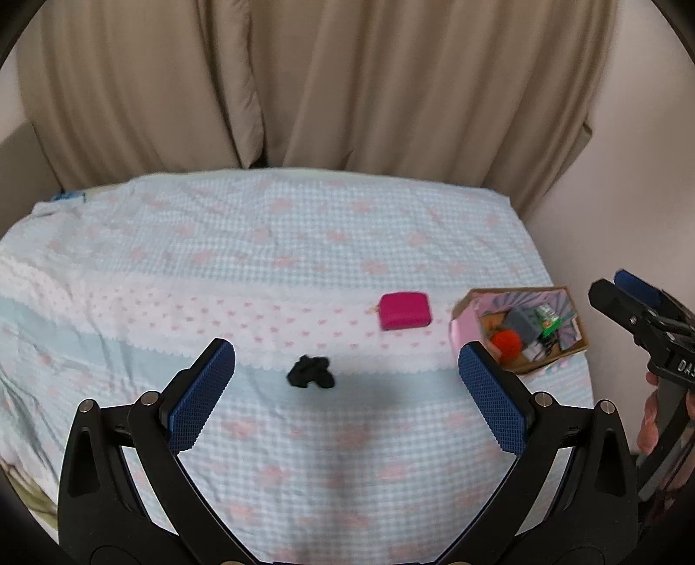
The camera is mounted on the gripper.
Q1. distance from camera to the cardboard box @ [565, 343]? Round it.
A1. About 49 centimeters.

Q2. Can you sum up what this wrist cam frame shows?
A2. A black gripper with blue pads is over a bed with a pale checked cover, where a small dark item, a magenta pouch and an open box of odds and ends are lying, with curtains behind.

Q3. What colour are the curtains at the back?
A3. Beige-brown

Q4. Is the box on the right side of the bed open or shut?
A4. Open

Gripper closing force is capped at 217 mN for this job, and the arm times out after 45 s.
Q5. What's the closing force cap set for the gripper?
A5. 217 mN

